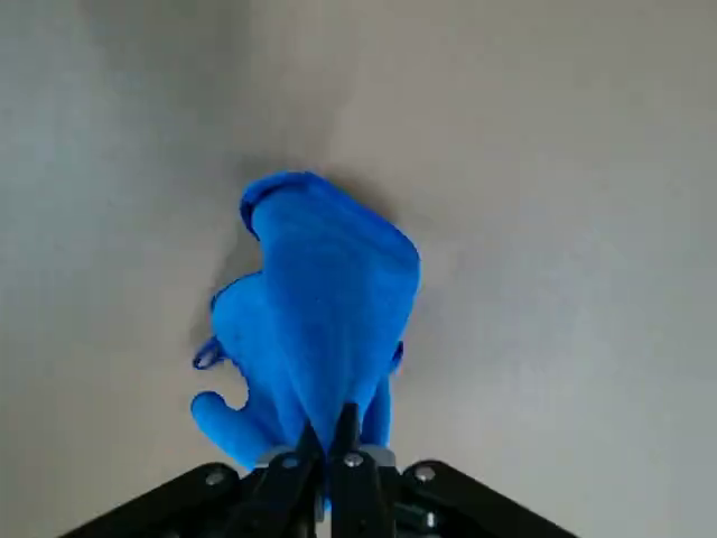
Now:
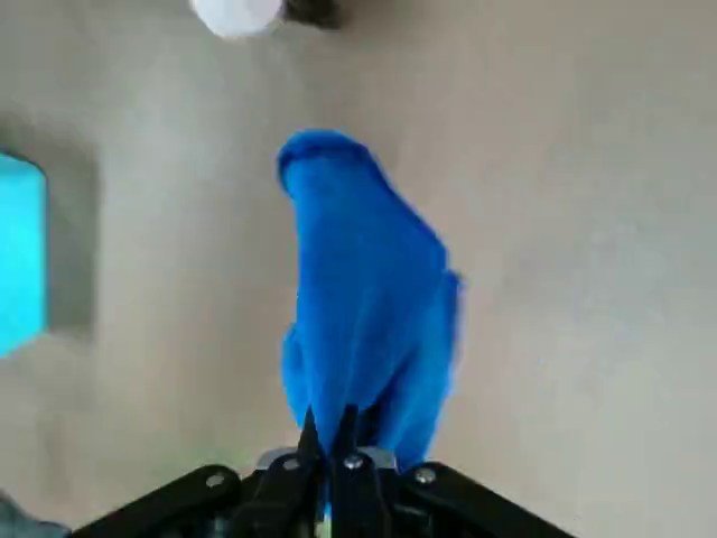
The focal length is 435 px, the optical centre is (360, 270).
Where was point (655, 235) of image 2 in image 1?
[604, 238]
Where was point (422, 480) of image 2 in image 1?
on the gripper
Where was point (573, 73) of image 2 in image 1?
out of view
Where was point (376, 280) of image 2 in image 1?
moved
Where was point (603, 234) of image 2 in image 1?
[532, 235]
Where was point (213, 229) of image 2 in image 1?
out of view
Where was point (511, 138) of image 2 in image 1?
[396, 84]
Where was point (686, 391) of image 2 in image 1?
[649, 466]
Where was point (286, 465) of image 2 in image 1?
on the gripper
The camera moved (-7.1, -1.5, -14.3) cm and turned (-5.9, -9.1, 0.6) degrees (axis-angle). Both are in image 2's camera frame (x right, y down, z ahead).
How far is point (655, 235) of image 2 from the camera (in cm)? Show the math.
Match in image 1: (604, 238)
Lens distortion: small
With the camera's turn undone = (604, 238) rotated by (5.9, 9.1, -0.6) degrees = (709, 183)
Parallax in x = 709 - 655 = 54 px
Pixels from centre = 709 - 360 = 349 px
Depth = (focal length * move right - pixels from centre * move ahead) / parallax = (435 * (-7.1) - 349 * (-14.3)) / 54 = (-3088.5 - (-4990.7)) / 54 = 1902.2 / 54 = 35.2 cm
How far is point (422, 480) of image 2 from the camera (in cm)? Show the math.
Match in image 1: it moves with the camera, so can't triangulate
Estimated depth ≈ 10.0 cm
